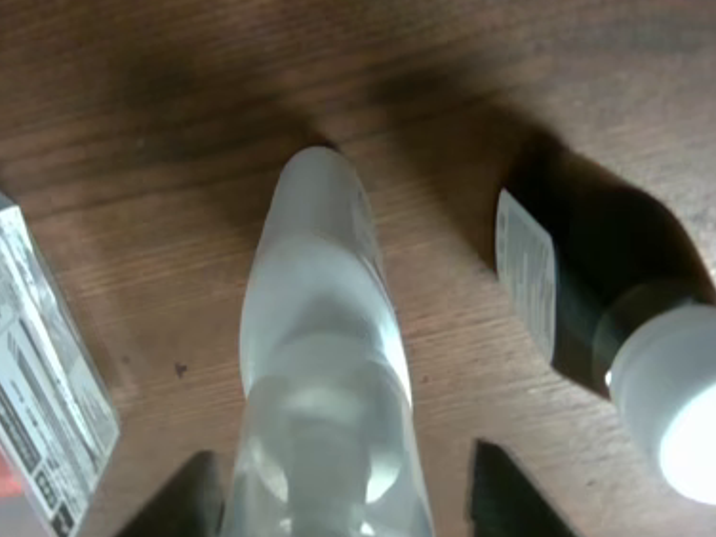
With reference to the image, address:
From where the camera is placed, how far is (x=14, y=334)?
17.1 centimetres

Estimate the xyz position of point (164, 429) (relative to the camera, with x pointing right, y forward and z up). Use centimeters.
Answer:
(-7.5, 23.5, -6.2)

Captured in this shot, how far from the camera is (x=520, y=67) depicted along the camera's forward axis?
18.7 cm

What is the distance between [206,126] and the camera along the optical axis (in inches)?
7.50

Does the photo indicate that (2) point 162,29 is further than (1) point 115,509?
No

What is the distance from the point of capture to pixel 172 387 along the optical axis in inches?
8.95

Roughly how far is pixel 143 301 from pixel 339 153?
87 mm

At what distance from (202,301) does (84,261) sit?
0.042 meters

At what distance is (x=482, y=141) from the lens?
0.642 feet

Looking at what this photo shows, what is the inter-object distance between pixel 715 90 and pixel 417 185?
9.4 cm

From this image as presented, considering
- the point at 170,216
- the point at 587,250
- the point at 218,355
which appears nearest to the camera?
the point at 587,250

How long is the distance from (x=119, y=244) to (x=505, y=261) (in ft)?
0.414

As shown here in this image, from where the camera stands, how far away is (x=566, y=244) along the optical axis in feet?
0.475

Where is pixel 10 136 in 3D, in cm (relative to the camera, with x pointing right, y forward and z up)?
(-11.1, 18.9, 4.2)

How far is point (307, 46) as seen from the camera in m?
0.182

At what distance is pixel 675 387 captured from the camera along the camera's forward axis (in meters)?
0.105

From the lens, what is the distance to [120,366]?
0.732ft

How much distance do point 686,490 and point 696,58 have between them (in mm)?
135

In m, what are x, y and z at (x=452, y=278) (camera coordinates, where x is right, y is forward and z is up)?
(0.032, 0.214, -0.004)

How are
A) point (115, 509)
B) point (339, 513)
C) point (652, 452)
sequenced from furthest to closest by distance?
point (115, 509), point (652, 452), point (339, 513)

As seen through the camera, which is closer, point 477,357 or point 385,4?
point 385,4

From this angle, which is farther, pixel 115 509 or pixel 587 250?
pixel 115 509

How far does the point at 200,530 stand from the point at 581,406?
191 millimetres
